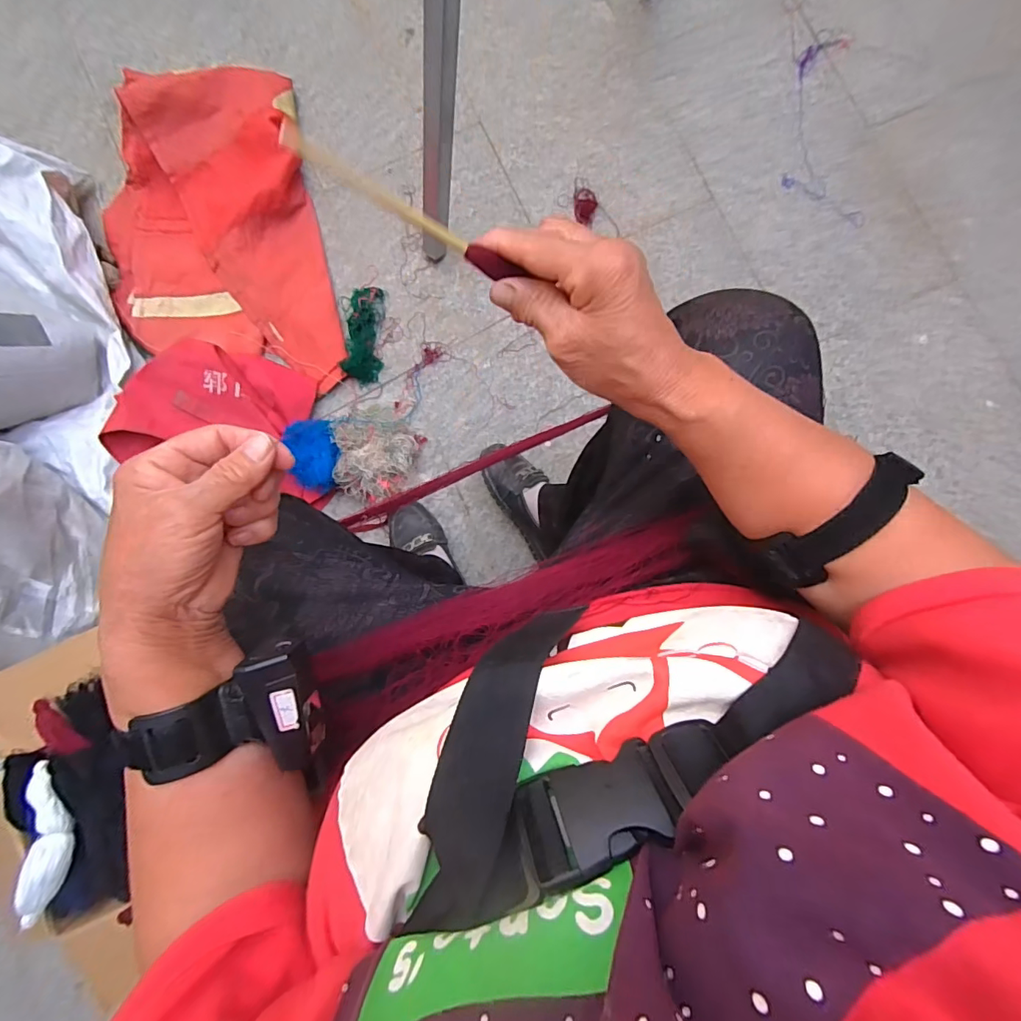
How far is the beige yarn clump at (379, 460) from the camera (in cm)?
77.5
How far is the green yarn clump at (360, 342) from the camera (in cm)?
83.0
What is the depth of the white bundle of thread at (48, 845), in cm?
52.4
